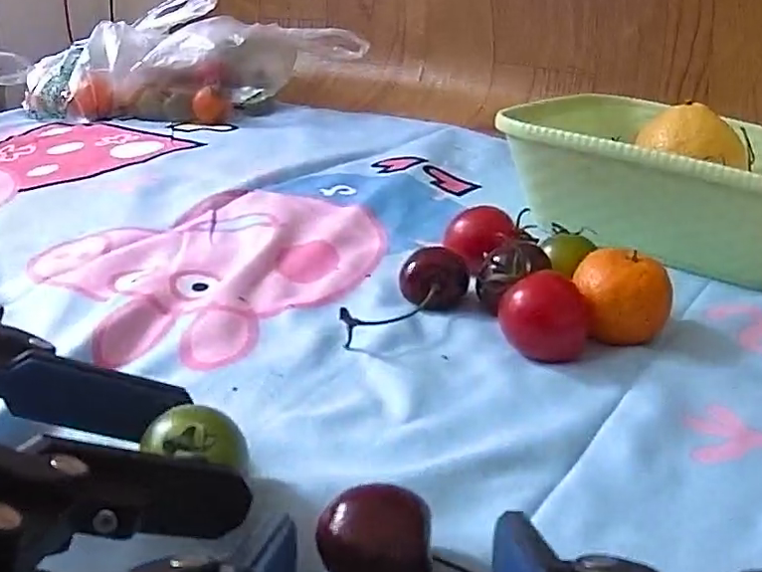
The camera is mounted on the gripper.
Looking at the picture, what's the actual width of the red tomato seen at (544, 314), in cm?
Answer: 3.0 centimeters
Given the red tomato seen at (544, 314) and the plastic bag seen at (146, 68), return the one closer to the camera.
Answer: the red tomato
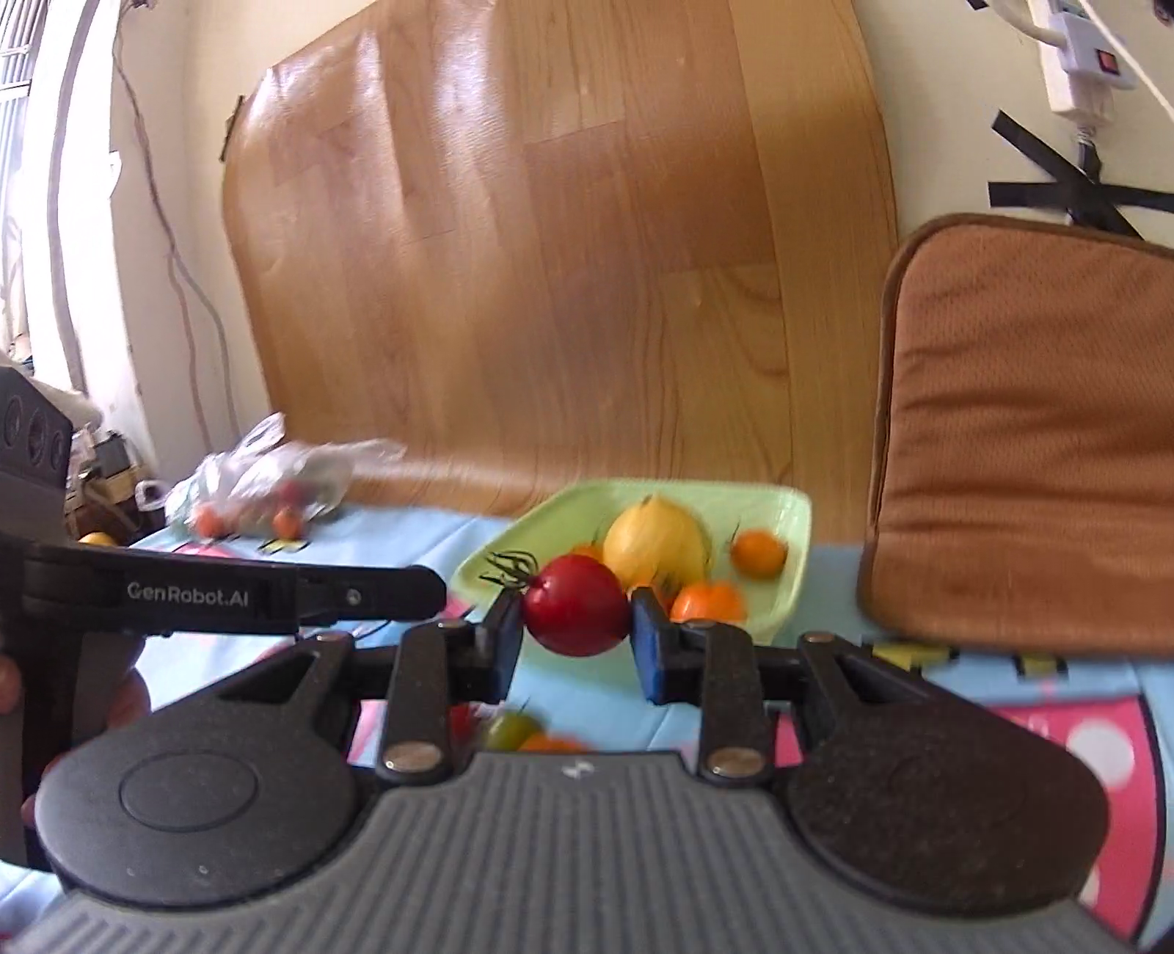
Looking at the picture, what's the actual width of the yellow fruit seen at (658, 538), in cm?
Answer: 6.1 centimeters
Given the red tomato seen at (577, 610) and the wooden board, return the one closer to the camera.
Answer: the red tomato
